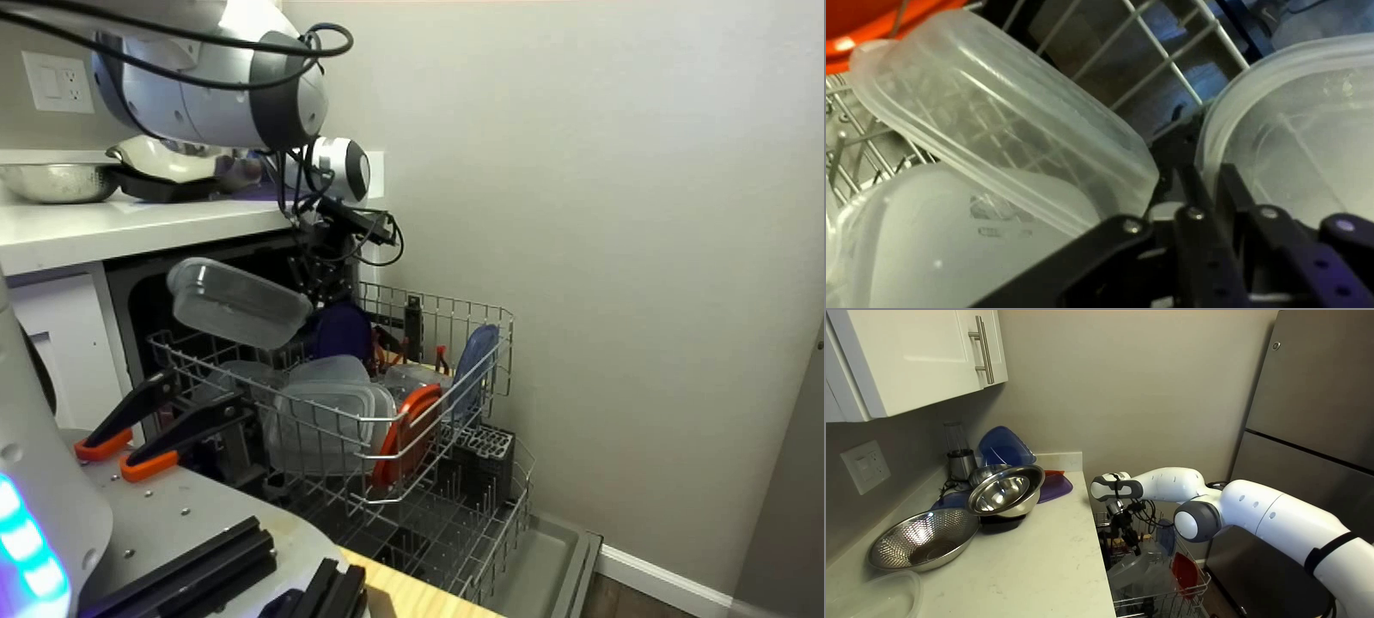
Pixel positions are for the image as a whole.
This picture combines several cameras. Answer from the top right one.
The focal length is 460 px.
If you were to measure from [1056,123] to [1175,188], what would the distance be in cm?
13.6

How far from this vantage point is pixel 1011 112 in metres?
0.27

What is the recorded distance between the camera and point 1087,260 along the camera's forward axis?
107 mm

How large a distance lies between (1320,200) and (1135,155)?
5.25 inches

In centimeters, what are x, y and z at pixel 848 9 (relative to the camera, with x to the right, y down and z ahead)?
(-17.1, -9.9, 32.4)

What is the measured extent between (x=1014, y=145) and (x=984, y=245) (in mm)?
60

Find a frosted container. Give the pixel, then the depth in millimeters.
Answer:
(972, 272), 245 millimeters

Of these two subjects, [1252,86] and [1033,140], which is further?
[1033,140]

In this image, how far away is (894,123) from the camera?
10.05 inches

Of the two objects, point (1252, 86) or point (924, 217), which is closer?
point (1252, 86)

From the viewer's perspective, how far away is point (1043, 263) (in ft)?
0.35

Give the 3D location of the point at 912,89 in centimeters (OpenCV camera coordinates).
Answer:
(-10.4, -3.6, 26.2)

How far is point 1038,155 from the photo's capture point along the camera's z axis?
0.28m

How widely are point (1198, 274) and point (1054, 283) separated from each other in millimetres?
31

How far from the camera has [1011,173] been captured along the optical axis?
0.883 ft

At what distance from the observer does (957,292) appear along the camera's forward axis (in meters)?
0.24

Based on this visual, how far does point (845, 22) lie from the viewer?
328 millimetres
